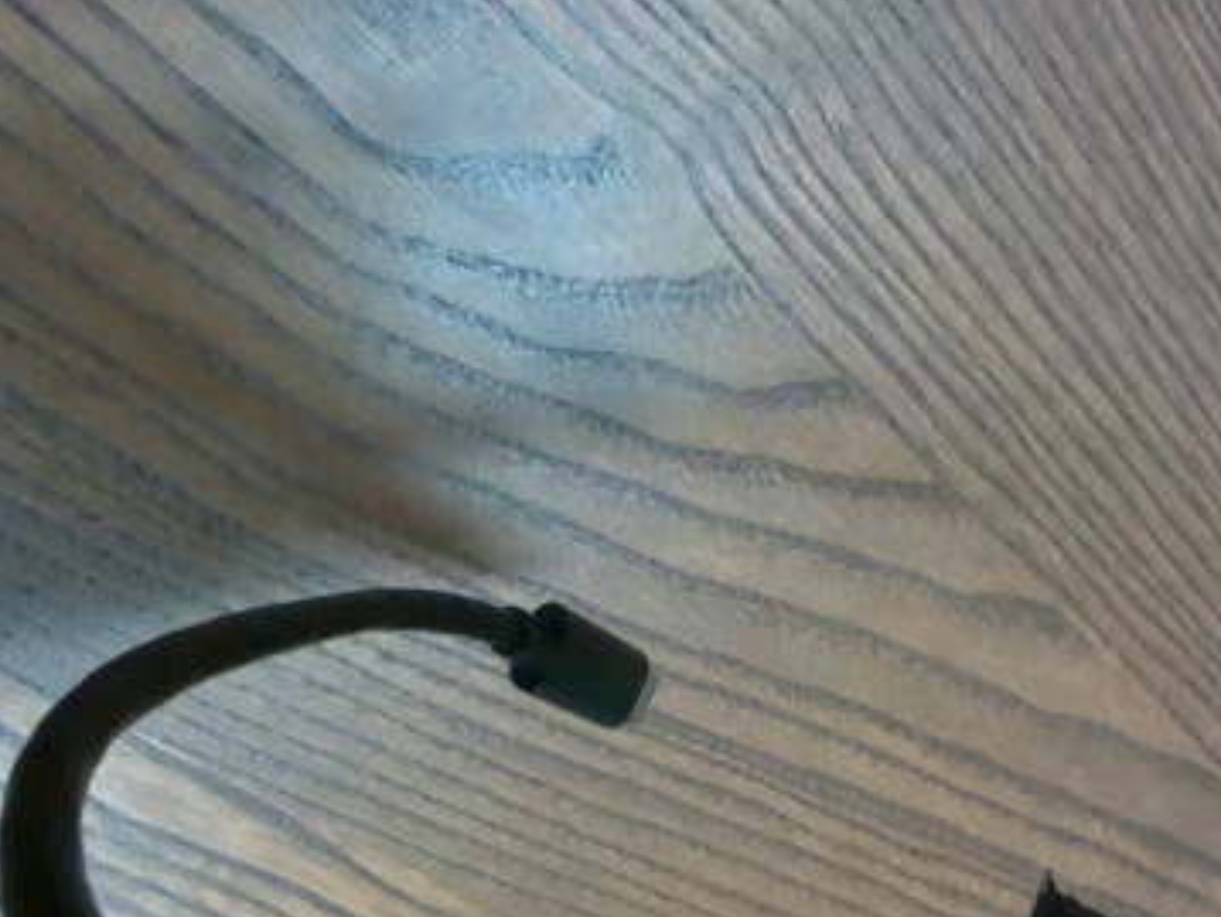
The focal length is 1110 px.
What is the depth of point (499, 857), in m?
0.22
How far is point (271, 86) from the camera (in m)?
0.15
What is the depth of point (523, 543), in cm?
19.0
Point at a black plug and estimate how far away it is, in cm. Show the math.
Position in the image: (578, 666)
Opposite edges: (566, 710), (602, 629)
Apparent size = sqrt((602 - 566)**2 + (710 - 629)**2) = 89 px
Physical size ~ 1.7 cm
Distance = focal length * physical size / apparent size = 1110 * 1.7 / 89 = 21.2 cm
